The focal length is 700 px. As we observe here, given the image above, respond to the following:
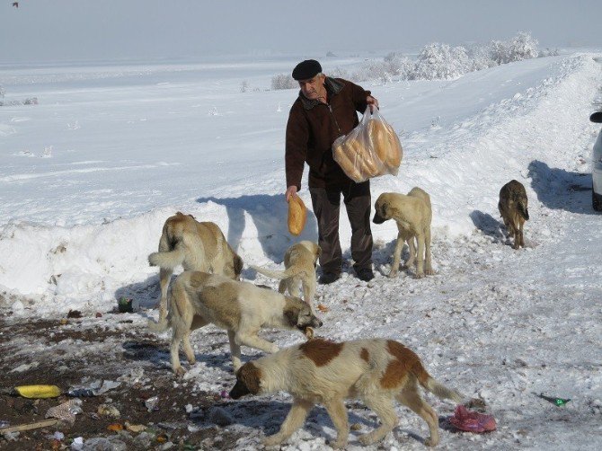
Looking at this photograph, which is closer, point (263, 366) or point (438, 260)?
point (263, 366)

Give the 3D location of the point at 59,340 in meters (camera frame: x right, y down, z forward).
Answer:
(-2.53, 1.21, 7.35)

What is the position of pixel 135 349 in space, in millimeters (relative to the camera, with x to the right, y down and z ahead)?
(-1682, 1263, 7121)

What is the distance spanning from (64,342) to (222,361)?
180 cm

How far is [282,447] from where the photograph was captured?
15.8 feet

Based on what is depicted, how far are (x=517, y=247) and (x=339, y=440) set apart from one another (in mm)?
6043

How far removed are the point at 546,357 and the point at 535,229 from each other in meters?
5.16

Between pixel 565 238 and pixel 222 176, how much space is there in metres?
9.32

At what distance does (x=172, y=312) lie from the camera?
6551mm

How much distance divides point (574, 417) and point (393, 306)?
325 cm

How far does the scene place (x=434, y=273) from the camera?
9.14m

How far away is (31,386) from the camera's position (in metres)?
5.88

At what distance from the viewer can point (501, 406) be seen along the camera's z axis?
5.29 meters

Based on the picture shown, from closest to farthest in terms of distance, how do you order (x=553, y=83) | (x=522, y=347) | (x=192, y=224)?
(x=522, y=347), (x=192, y=224), (x=553, y=83)

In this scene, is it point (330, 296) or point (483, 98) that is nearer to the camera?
point (330, 296)

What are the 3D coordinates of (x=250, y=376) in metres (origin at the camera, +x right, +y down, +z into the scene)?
(-0.35, 1.05, 4.85)

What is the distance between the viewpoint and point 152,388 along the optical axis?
20.0 ft

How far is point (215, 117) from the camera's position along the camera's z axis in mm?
35562

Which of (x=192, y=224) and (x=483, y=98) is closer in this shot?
(x=192, y=224)

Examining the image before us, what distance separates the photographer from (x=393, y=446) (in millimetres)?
4762

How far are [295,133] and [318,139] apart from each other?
311 mm

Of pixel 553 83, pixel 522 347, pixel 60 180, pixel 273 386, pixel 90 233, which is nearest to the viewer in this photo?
pixel 273 386

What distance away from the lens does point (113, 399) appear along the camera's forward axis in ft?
19.3
